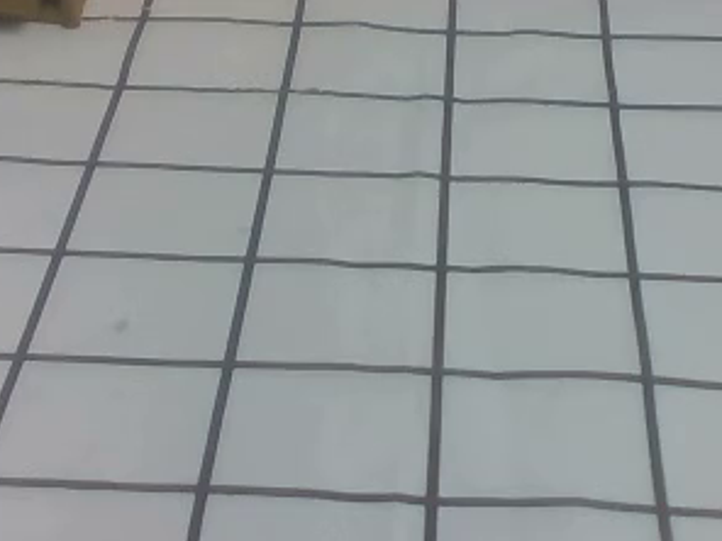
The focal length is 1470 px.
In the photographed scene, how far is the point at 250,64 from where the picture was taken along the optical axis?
1.459 ft

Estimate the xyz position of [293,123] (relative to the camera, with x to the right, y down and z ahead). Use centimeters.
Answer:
(-1.9, -4.2, 42.0)

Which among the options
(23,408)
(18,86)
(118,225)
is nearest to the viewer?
(23,408)

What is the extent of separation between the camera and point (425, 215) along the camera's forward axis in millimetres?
384

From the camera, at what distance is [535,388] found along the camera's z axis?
1.083 ft

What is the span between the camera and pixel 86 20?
1.532 feet

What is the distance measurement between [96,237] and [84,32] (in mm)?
107

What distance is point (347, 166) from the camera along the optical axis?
402mm

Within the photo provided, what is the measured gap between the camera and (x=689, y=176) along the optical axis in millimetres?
397

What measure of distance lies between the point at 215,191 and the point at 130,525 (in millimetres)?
119

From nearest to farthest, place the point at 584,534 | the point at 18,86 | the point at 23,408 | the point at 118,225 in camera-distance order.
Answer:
the point at 584,534 → the point at 23,408 → the point at 118,225 → the point at 18,86

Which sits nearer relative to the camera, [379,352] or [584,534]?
[584,534]

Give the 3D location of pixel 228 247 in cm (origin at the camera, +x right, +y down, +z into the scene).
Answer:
(-3.4, -0.6, 37.4)

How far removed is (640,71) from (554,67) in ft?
0.083

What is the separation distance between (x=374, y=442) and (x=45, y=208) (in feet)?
0.402

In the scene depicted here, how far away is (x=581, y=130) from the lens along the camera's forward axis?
0.415 metres

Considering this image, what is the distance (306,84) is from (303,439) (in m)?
0.150

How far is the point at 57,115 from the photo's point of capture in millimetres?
423

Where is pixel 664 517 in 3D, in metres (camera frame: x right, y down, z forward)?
(0.062, 0.051, 0.299)

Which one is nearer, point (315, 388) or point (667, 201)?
point (315, 388)

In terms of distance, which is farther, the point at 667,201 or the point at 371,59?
the point at 371,59

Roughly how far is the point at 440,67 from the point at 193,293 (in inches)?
4.96

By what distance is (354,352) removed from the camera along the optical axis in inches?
13.42
